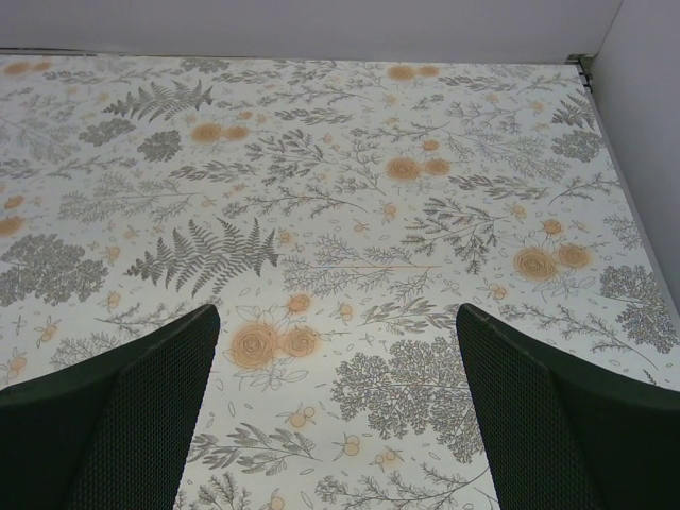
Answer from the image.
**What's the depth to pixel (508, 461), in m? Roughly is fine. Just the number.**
0.10

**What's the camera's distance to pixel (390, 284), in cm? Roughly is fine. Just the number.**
40

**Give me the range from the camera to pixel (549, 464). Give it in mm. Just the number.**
83

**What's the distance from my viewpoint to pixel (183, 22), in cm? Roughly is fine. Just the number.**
65

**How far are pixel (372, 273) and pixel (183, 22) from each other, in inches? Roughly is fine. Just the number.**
21

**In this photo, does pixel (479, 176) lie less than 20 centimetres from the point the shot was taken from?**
Nope.

